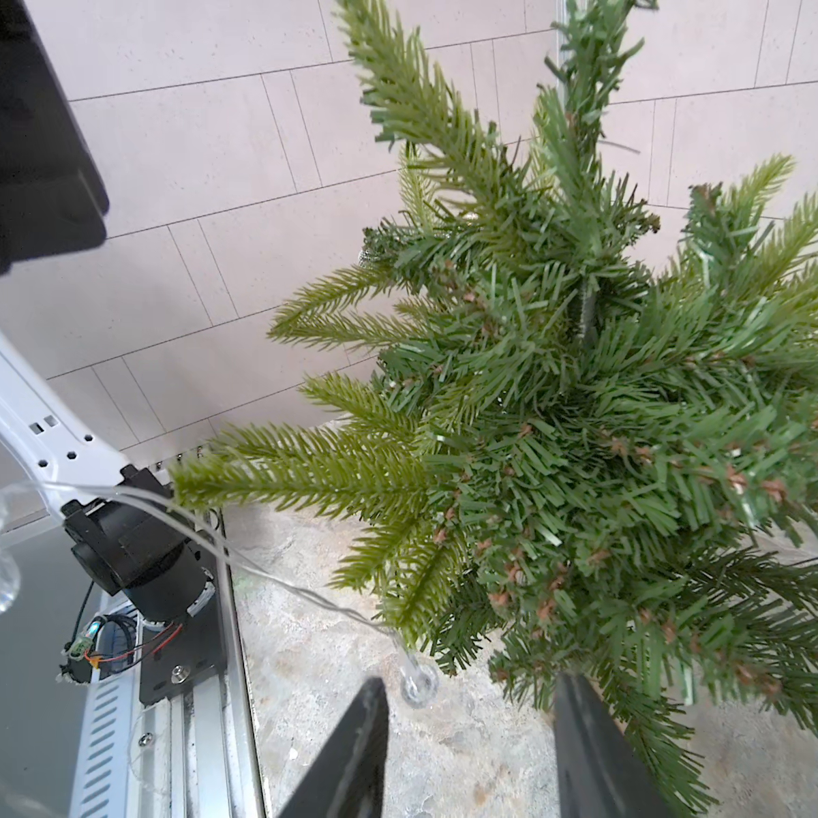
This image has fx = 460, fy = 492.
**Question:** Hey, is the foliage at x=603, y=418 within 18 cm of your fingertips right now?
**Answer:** Yes.

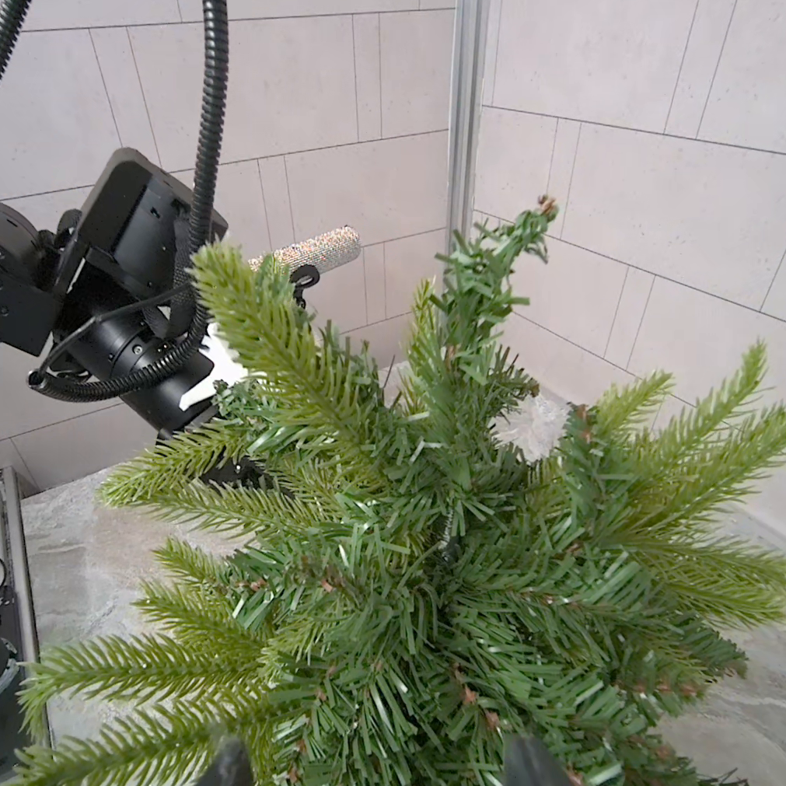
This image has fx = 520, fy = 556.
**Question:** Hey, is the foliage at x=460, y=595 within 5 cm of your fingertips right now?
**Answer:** No.

